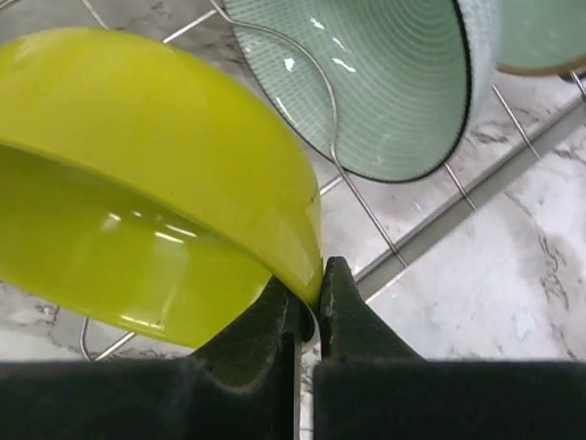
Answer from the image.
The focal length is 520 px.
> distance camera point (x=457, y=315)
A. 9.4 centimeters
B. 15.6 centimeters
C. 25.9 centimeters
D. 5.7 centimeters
C. 25.9 centimeters
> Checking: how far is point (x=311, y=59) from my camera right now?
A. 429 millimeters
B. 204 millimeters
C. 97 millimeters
B. 204 millimeters
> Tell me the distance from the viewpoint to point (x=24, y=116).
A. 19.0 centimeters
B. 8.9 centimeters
B. 8.9 centimeters
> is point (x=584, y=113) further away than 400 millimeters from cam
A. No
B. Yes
A. No
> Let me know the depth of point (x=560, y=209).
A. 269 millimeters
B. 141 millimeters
A. 269 millimeters
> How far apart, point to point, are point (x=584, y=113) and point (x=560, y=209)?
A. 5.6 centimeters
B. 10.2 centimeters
A. 5.6 centimeters
